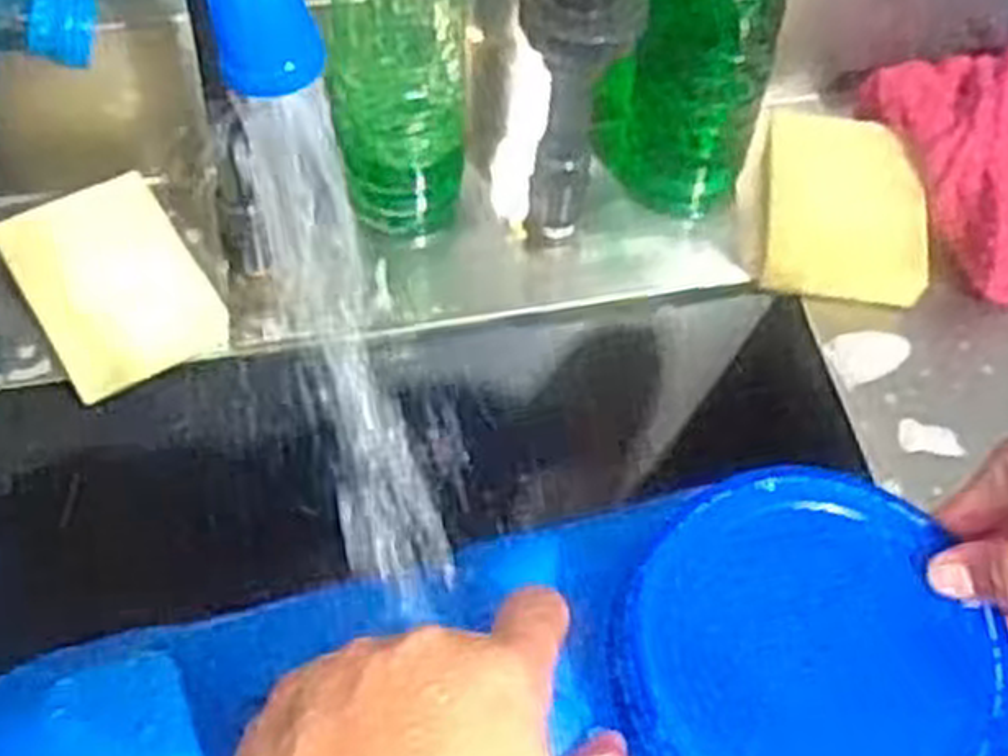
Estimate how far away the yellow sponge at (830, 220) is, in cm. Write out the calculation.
Edges: (839, 114), (839, 304)
True size ≈ 9.7 cm
Size in the image = 304 − 114 = 190 px
Focal length ≈ 1320 px
Distance = focal length × true size ÷ size in the image = 1320 × 9.7 ÷ 190 = 67.4 cm
